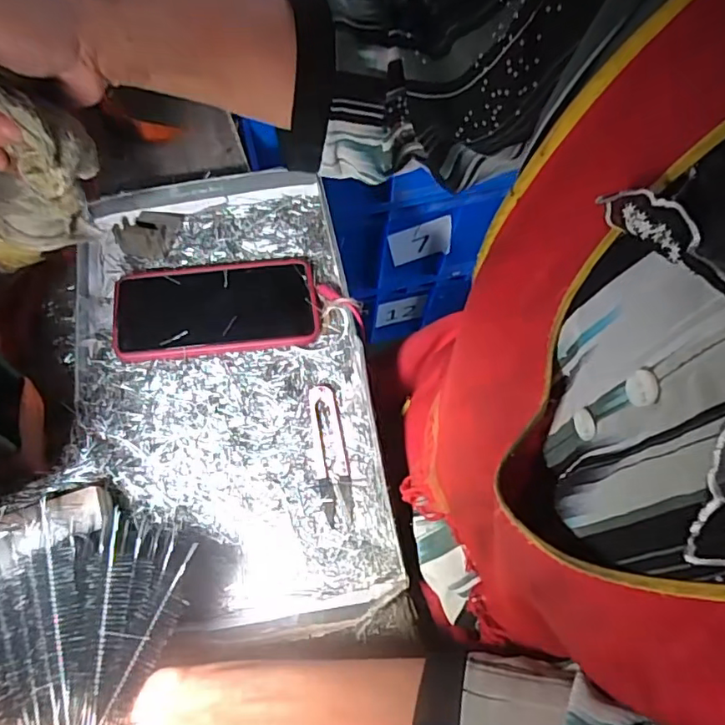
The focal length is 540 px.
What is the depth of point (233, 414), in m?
0.402
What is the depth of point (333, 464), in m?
0.398
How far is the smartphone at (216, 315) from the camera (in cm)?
43.8
